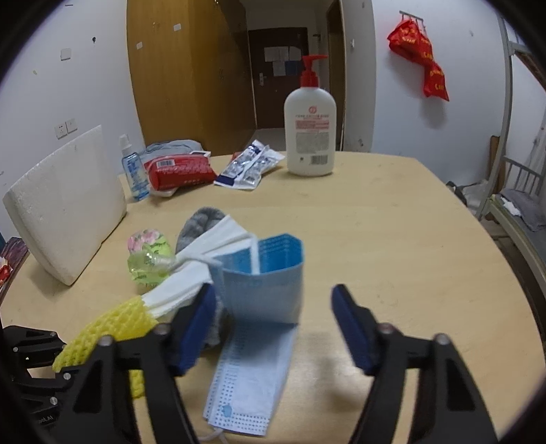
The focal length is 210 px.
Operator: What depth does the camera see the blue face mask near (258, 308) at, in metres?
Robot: Roughly 0.103 m.
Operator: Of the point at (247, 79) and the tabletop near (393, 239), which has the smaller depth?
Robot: The tabletop near (393, 239) is closer.
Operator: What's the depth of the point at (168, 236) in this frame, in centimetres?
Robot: Estimated at 24.7 cm.
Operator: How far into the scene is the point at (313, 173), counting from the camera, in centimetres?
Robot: Maybe 33.8 cm.
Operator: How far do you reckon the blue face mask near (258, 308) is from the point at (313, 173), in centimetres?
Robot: Somewhere around 27.6 cm.
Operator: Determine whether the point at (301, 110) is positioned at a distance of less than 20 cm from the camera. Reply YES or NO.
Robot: NO.
